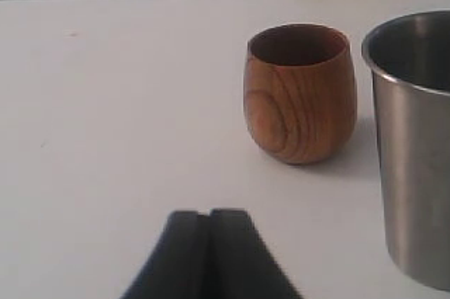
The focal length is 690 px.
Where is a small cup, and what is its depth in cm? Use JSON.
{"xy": [300, 96], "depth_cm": 40.2}
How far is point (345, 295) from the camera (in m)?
0.346
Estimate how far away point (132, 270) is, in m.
0.374
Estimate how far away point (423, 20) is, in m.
0.344
